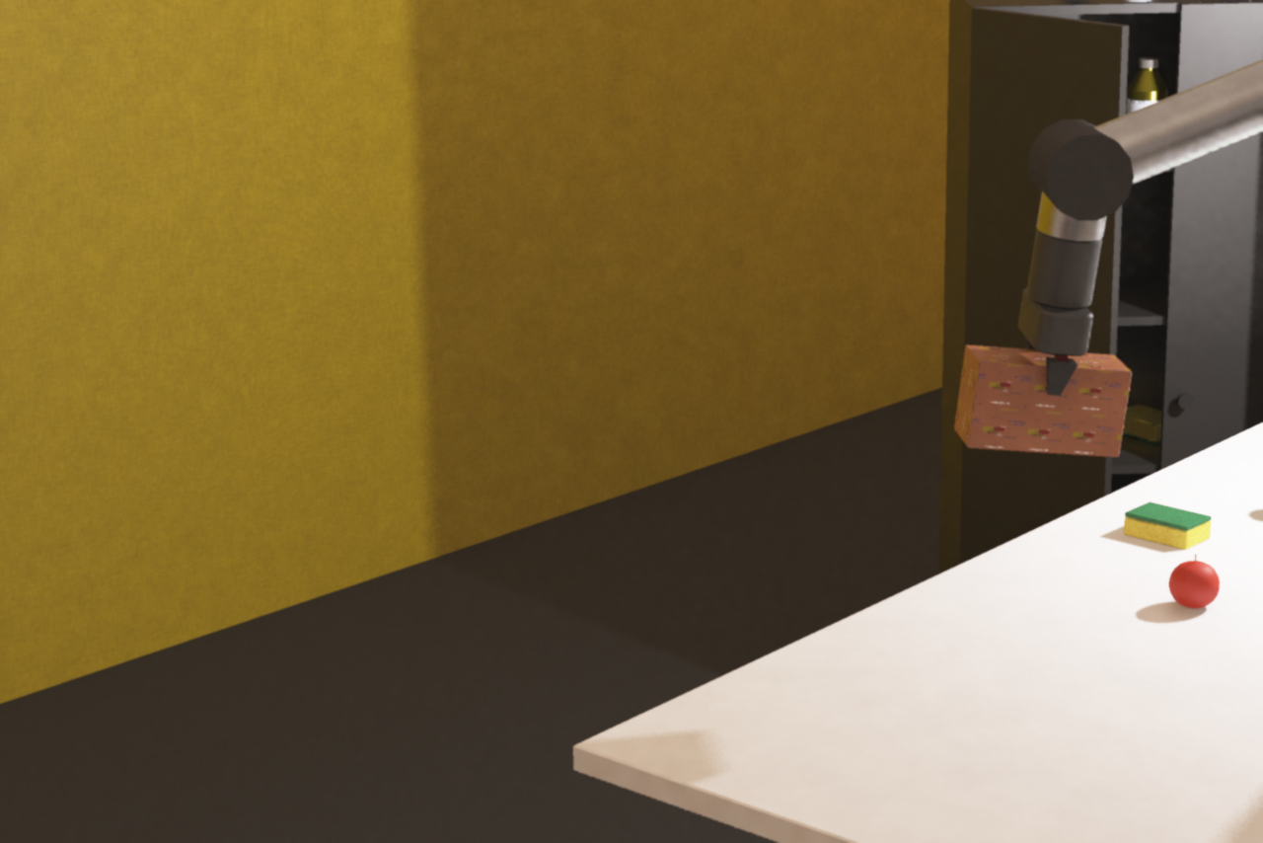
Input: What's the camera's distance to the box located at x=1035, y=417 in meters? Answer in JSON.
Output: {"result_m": 2.72}
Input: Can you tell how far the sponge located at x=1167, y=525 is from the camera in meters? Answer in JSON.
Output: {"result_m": 3.14}
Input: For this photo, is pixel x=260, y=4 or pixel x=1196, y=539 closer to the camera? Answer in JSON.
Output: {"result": "pixel x=1196, y=539"}
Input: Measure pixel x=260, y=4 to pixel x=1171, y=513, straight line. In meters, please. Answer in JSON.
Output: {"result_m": 2.31}
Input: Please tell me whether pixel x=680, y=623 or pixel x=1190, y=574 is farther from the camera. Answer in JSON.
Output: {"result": "pixel x=680, y=623"}
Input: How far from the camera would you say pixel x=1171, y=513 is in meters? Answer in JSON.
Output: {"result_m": 3.18}
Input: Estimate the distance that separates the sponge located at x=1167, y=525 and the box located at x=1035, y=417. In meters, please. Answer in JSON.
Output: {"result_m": 0.50}
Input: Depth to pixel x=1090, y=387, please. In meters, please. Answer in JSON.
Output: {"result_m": 2.72}
